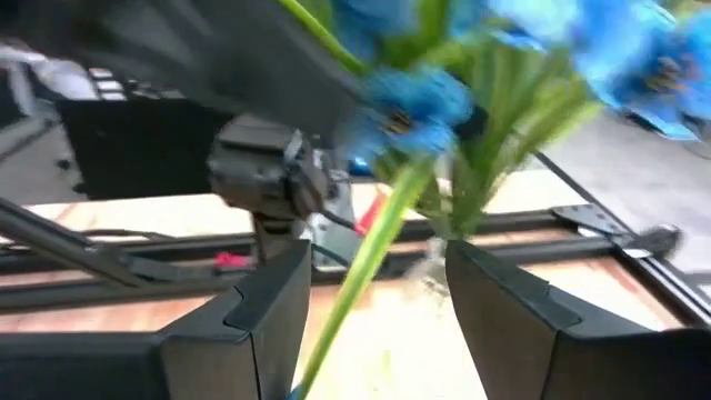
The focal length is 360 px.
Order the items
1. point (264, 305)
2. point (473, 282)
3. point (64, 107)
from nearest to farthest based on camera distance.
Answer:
point (264, 305), point (473, 282), point (64, 107)

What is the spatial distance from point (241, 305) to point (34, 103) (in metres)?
2.569

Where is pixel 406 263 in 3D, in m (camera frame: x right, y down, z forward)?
(0.054, 0.070, 0.372)

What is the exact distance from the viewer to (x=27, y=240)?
297 millimetres

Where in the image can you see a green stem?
(372, 261)

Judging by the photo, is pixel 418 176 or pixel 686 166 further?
pixel 686 166

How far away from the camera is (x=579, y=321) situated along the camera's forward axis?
0.060 m

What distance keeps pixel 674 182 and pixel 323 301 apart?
256.6 centimetres

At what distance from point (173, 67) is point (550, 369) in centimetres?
9.9

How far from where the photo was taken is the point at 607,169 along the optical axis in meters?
2.203

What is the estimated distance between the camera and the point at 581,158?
2331mm

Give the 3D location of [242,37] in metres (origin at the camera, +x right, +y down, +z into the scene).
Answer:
(-0.023, -0.033, 0.075)

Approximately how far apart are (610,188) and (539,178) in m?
1.897

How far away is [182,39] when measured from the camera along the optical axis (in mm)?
82

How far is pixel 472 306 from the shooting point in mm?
89

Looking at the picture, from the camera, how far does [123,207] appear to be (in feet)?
1.593

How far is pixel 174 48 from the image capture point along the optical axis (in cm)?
8.3

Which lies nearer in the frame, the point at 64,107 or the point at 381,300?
the point at 381,300
